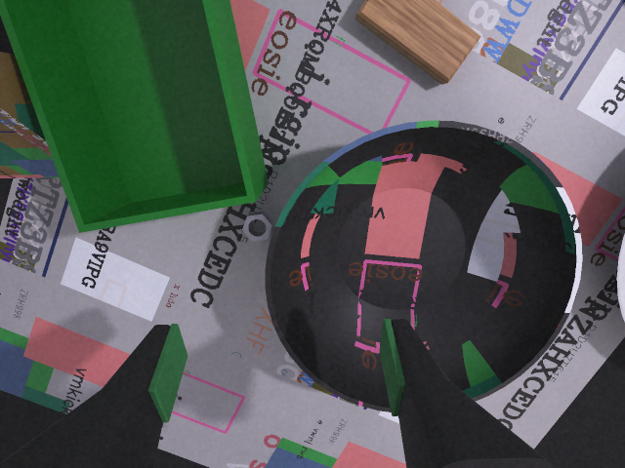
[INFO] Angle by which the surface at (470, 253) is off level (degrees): 37
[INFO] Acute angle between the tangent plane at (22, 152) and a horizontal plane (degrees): 58
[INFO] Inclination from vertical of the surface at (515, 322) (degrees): 31
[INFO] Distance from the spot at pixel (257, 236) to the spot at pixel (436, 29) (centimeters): 11.9
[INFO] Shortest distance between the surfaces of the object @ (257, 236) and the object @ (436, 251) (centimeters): 1.7
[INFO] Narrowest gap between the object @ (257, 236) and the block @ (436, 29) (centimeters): 9.4
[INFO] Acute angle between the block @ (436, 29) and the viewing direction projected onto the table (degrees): 57
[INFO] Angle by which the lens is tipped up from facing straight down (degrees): 16
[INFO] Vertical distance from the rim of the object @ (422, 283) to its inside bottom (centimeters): 4.0
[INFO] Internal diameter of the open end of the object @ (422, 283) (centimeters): 12.3
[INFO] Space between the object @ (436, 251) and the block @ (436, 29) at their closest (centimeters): 2.7
